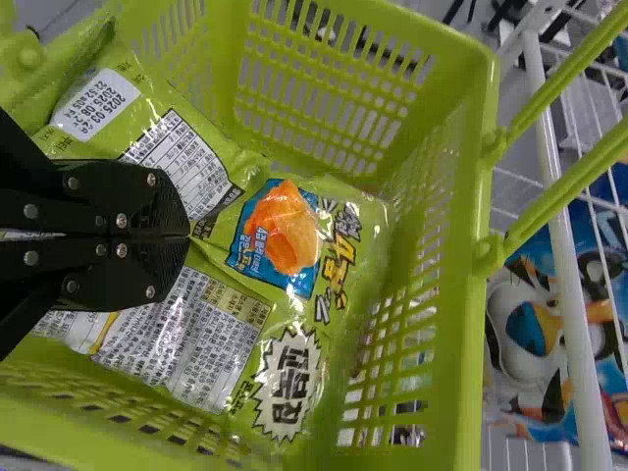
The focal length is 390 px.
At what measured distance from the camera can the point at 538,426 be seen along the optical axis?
0.373 metres

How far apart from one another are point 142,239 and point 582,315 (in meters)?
0.218

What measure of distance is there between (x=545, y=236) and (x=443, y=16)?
2.030 meters

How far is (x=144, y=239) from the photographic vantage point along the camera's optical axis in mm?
144

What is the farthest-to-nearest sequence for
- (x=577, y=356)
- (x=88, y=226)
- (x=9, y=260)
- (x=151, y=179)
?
(x=577, y=356)
(x=151, y=179)
(x=88, y=226)
(x=9, y=260)

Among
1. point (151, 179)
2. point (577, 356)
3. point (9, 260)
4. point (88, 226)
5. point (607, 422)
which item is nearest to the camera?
point (9, 260)

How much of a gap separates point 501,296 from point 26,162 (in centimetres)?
43.5

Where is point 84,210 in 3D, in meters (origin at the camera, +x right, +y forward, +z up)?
(-0.068, 0.112, 0.007)

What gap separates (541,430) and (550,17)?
15.06 inches

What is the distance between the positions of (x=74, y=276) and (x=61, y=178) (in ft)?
0.093

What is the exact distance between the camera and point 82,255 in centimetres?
11.2

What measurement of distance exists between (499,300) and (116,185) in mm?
407

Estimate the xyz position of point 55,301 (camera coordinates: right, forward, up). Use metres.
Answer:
(-0.073, 0.106, -0.019)

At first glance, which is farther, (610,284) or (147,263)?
(610,284)

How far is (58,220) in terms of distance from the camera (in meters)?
0.103

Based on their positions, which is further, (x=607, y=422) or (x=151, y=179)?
(x=607, y=422)

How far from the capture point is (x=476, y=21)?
6.981 ft

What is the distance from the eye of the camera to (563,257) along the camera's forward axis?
224 millimetres

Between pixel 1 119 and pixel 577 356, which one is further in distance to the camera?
pixel 577 356

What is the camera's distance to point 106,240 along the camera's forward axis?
0.123 metres

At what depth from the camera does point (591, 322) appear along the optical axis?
34.7cm

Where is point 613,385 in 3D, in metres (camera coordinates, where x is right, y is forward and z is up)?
(0.248, 0.322, -0.128)

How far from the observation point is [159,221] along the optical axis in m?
0.153
